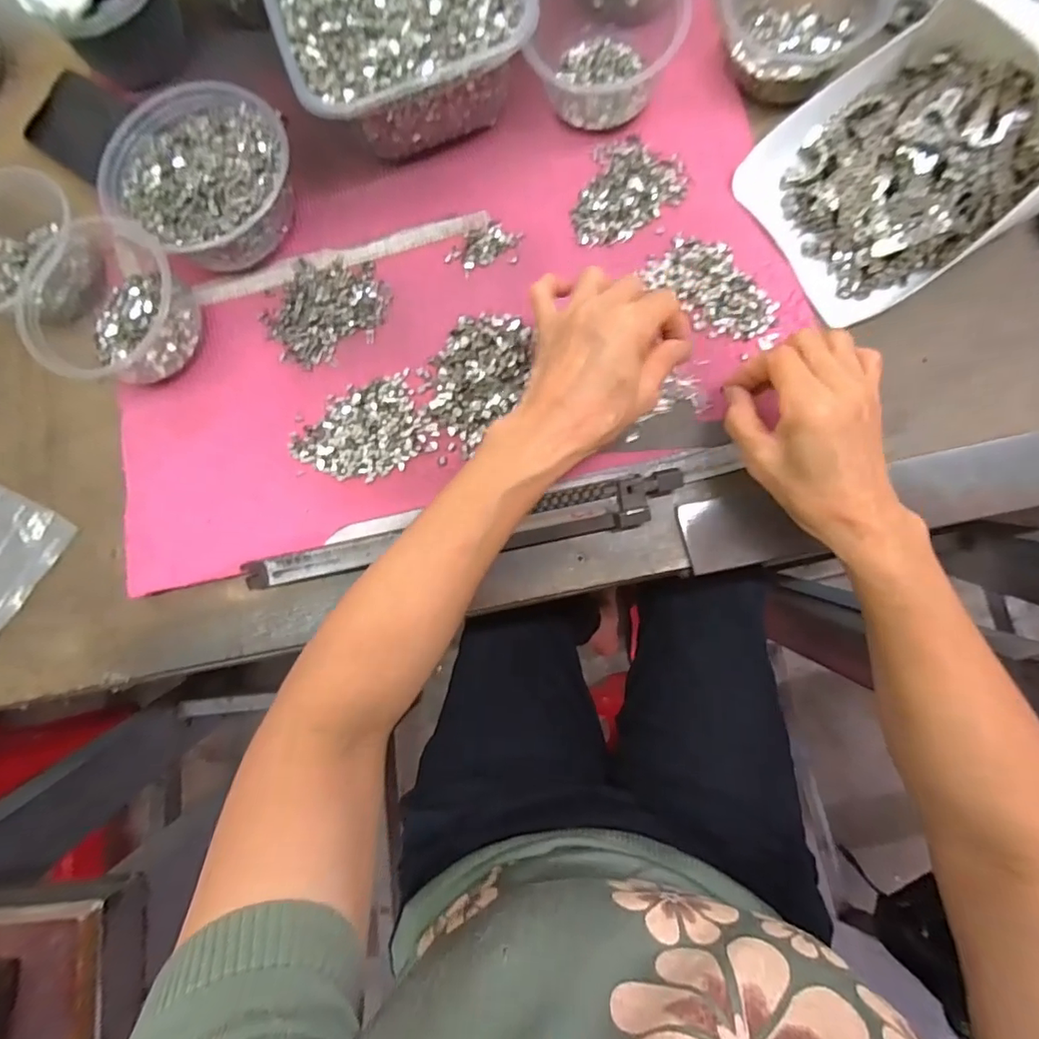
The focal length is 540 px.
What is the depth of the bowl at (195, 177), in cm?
40.9
